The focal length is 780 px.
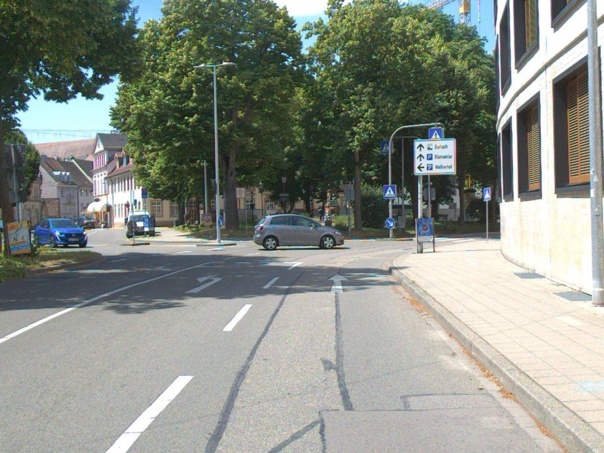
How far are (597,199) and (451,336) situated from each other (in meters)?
3.18

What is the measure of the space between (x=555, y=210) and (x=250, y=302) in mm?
6054

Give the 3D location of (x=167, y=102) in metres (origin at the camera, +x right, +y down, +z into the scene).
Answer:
(-8.01, -7.06, 46.84)

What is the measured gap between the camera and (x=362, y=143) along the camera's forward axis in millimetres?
48974

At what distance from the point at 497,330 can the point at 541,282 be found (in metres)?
6.04

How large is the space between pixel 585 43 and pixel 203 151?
4020cm

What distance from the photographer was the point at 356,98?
164ft

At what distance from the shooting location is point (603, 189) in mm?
11577

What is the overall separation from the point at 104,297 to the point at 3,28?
11.4 metres

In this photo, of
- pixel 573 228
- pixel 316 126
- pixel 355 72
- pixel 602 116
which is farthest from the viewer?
pixel 316 126

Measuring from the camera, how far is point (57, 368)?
7769 millimetres

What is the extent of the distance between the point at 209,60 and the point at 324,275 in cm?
3165

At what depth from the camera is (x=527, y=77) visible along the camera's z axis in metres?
17.4

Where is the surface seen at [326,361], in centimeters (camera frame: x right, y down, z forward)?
(26, 132, 802)

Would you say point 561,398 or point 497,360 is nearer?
point 561,398

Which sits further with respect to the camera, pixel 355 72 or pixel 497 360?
pixel 355 72

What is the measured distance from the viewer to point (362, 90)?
5022 centimetres

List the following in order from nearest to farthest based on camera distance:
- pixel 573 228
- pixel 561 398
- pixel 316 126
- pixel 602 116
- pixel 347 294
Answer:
1. pixel 561 398
2. pixel 602 116
3. pixel 573 228
4. pixel 347 294
5. pixel 316 126

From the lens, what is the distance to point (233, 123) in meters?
49.7

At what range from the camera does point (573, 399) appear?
561cm

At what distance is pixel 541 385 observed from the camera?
6191mm

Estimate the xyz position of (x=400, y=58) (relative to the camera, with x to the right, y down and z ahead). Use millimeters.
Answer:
(7194, -11719, 56475)

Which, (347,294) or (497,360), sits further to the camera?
(347,294)
